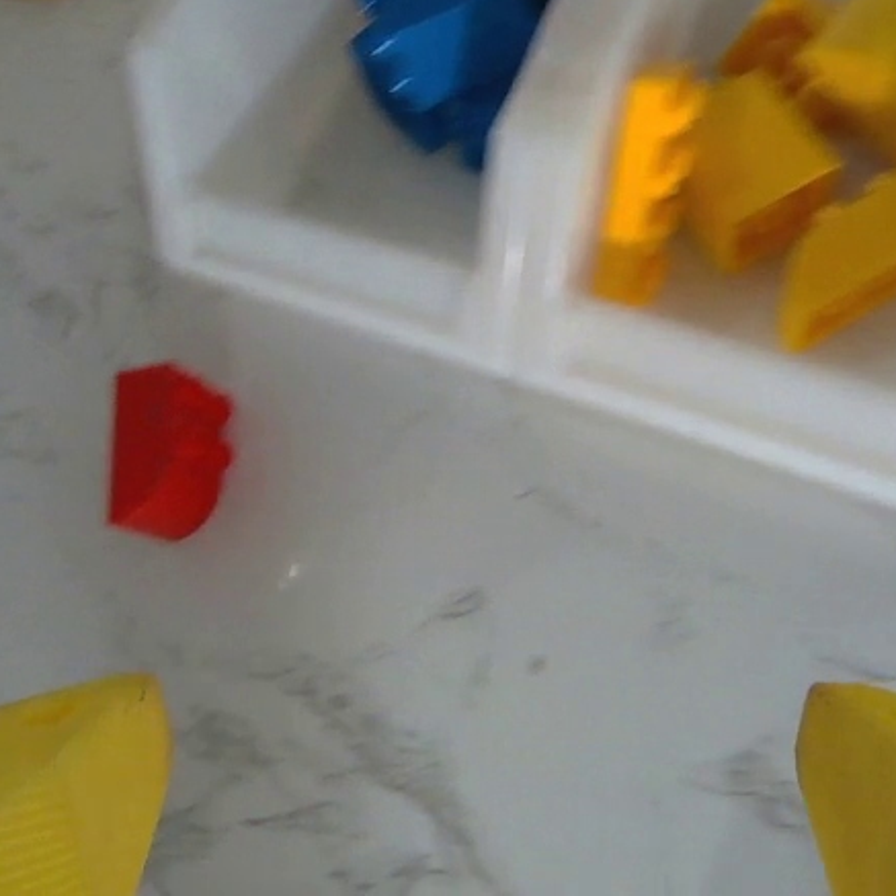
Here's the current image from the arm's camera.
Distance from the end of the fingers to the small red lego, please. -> Close to 16.6cm.
